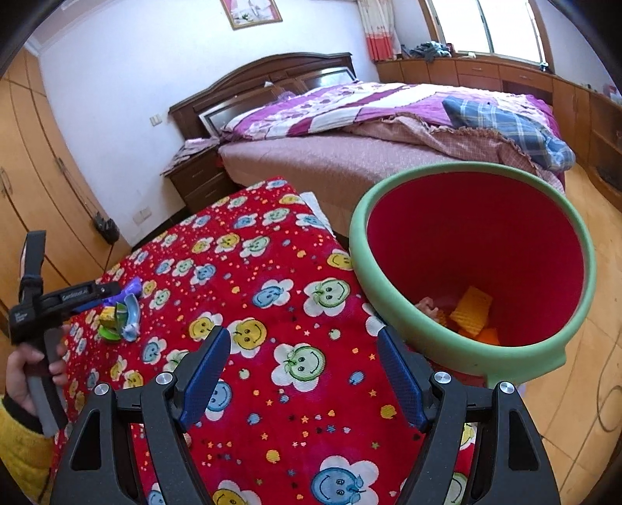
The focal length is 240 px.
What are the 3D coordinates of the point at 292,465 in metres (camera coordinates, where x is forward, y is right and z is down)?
(0.102, -0.008, 0.115)

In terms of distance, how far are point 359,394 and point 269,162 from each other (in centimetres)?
105.9

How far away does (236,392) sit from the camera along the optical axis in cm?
15.0

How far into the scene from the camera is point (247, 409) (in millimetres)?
138

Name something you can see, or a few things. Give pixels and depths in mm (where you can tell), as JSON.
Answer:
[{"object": "cable", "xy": [597, 399]}, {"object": "pale blue wrapper", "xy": [131, 315], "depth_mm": 246}]

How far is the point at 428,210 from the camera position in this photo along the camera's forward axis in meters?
0.26

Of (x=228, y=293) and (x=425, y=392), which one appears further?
(x=228, y=293)

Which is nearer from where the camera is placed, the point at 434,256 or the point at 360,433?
the point at 360,433

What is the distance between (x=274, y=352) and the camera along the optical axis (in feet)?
0.54

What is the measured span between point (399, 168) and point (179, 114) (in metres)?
1.87

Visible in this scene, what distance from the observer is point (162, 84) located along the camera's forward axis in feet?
4.16

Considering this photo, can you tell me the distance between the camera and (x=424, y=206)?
0.26m

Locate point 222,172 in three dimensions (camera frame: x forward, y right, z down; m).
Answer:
(1.646, -0.627, -0.704)

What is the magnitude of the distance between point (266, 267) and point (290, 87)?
232.4 centimetres

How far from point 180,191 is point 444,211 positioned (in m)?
1.74

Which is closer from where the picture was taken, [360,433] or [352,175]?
[360,433]

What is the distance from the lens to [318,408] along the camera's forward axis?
0.13 metres

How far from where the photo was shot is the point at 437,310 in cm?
32.5
